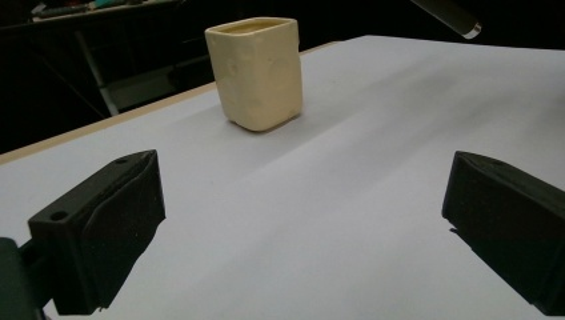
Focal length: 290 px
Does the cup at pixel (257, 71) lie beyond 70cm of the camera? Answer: no
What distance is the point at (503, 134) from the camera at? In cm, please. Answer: About 28.9cm.
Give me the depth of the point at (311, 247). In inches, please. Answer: I'd estimate 7.8in.
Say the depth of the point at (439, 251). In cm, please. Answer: The point at (439, 251) sits about 18.4cm away.
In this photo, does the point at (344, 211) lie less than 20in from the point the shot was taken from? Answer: yes
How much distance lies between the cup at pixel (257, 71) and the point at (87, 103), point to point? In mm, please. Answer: 1735mm
